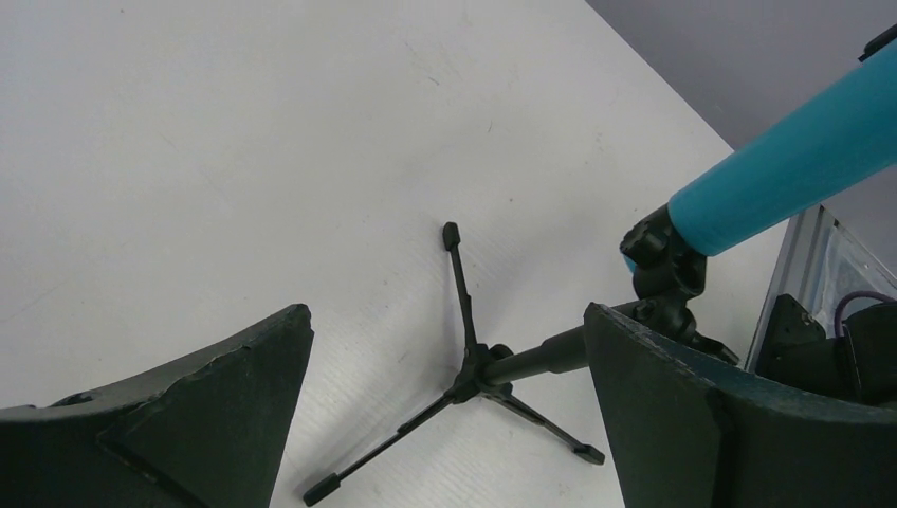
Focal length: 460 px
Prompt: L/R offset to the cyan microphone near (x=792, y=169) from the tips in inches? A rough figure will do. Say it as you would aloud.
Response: Five inches right.

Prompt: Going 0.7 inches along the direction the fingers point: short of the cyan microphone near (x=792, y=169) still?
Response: Yes.

